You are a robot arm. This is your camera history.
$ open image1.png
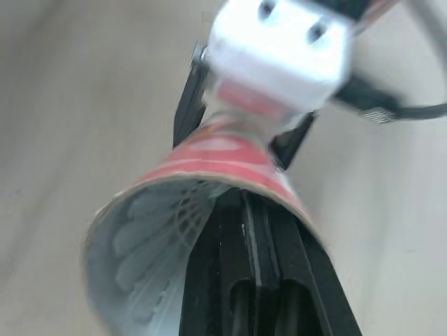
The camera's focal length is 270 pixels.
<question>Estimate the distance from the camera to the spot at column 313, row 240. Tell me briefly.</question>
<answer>It's roughly 0.065 metres from the lens.</answer>
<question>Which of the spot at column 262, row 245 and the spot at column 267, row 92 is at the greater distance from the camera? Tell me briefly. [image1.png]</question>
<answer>The more distant is the spot at column 267, row 92.</answer>
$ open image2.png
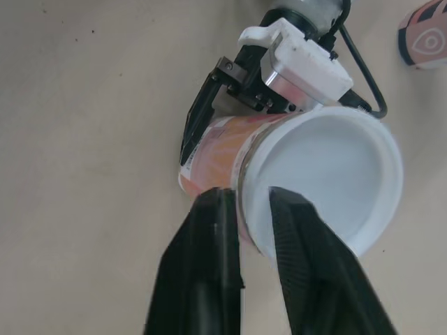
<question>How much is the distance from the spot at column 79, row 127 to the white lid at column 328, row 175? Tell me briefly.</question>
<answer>Estimated: 0.186 metres.</answer>
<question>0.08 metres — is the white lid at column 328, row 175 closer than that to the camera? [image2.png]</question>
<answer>no</answer>
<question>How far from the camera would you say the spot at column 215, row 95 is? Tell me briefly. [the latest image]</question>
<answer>It's about 0.213 metres away.</answer>
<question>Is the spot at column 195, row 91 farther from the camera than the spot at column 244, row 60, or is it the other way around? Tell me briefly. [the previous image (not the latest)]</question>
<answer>It would be the spot at column 195, row 91.</answer>
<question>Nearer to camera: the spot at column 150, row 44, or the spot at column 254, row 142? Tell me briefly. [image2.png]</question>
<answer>The spot at column 254, row 142 is closest.</answer>
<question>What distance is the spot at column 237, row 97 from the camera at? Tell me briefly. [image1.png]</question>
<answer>Around 0.101 metres.</answer>
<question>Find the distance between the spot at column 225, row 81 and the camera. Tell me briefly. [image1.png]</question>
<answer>I'd estimate 0.095 metres.</answer>
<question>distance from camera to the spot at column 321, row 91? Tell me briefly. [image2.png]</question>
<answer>About 0.140 metres.</answer>
